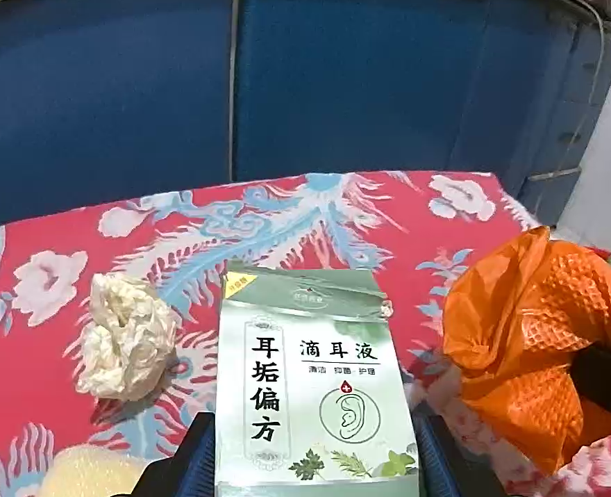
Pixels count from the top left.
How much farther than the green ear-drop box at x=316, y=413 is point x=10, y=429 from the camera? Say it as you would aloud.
six centimetres
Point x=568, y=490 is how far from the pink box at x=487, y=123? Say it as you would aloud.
no pink box in this image
